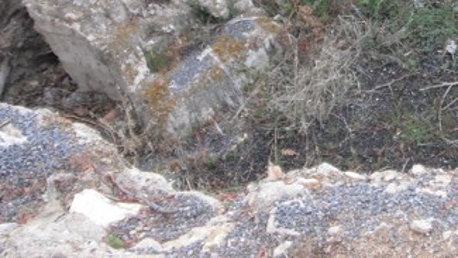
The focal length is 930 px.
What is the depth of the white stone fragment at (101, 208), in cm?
378.1
